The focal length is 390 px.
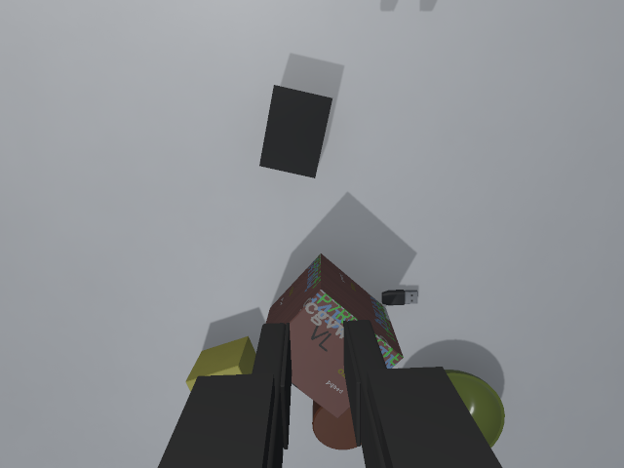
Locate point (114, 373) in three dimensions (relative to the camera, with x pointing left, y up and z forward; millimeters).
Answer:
(198, -141, 395)

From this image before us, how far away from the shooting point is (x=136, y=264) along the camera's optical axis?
1.194 feet

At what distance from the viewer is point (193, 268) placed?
1.193ft

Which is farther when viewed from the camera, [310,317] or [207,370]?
[207,370]

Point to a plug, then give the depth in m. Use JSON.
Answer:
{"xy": [400, 297], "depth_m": 0.358}

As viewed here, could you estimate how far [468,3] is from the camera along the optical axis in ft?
0.989

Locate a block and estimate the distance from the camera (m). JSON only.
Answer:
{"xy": [294, 131], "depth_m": 0.293}

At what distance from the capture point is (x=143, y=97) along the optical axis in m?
0.325

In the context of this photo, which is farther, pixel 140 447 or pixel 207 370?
pixel 140 447

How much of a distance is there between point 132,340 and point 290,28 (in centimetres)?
31.9

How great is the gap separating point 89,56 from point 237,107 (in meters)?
0.124

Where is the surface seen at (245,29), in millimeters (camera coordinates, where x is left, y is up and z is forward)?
(53, 161, 310)

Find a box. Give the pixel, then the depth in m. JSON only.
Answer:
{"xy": [322, 331], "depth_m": 0.285}

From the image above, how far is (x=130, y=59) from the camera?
1.041ft

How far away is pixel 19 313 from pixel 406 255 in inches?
14.68

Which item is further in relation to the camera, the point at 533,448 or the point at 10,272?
the point at 533,448

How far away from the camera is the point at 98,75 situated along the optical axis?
32.1 cm

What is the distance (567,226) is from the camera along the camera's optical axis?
0.346 metres

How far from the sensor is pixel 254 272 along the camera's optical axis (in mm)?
363

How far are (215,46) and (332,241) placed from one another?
0.614 feet
